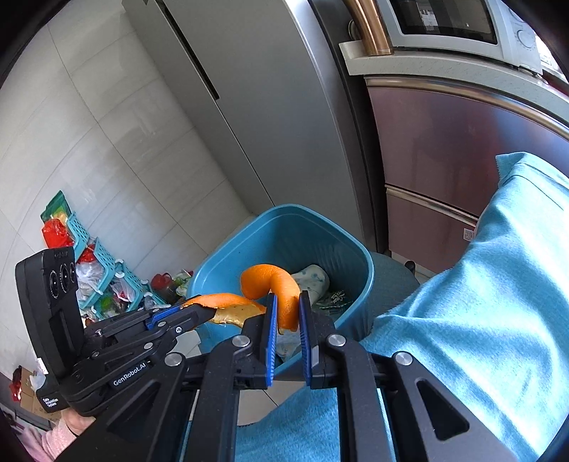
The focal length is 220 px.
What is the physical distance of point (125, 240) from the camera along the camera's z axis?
3.439 feet

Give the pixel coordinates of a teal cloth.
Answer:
(479,320)

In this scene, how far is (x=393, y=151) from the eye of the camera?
48.1cm

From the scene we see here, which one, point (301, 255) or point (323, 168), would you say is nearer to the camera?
point (301, 255)

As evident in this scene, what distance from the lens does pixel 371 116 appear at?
48.3cm

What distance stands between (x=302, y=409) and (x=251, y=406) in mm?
889

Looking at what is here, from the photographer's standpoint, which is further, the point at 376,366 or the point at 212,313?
the point at 212,313

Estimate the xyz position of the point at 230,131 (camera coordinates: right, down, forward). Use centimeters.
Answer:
(-23.7, -48.7, 81.4)

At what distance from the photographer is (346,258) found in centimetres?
24.5

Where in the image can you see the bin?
[366,273]

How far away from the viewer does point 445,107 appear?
0.927ft

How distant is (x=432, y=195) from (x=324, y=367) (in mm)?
593

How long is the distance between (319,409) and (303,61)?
544 mm

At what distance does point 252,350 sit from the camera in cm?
7.8

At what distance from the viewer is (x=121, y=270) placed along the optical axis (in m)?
0.97

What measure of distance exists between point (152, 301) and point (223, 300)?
119.2 centimetres

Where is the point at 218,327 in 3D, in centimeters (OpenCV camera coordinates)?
(-8.9, 10.8, 26.7)

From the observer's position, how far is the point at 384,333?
0.11 m

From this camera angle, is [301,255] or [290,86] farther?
[290,86]
